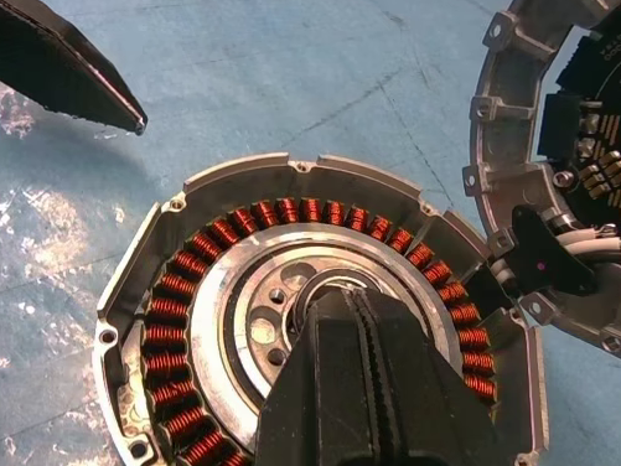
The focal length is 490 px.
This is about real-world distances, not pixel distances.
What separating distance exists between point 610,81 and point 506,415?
0.243ft

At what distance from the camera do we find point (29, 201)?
0.143 m

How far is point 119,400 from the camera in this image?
0.102 m

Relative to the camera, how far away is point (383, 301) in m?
0.087

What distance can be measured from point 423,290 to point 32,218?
0.113m

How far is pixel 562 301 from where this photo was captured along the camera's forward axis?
0.109 m

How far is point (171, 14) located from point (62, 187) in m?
0.102

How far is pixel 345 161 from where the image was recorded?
0.128m

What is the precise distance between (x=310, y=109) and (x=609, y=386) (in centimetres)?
14.2

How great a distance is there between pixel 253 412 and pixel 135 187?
0.287 ft

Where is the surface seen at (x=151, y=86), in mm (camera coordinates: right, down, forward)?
(-59, -55, 183)

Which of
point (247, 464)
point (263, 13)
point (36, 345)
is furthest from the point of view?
point (263, 13)

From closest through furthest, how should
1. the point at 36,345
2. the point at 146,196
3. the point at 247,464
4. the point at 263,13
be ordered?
the point at 247,464 → the point at 36,345 → the point at 146,196 → the point at 263,13

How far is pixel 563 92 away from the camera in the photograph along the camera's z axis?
108 mm

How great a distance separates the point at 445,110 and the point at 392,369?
0.174m

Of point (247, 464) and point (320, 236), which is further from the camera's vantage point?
point (320, 236)

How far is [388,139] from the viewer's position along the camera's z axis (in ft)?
0.651

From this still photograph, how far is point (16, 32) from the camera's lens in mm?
129

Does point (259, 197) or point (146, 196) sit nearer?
point (259, 197)

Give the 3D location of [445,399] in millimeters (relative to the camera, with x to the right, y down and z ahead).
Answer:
(18, 22, 65)

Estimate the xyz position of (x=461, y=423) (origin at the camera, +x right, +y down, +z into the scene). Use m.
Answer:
(0.019, 0.024, 0.062)

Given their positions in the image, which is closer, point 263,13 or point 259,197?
point 259,197

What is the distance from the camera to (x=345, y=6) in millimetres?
248
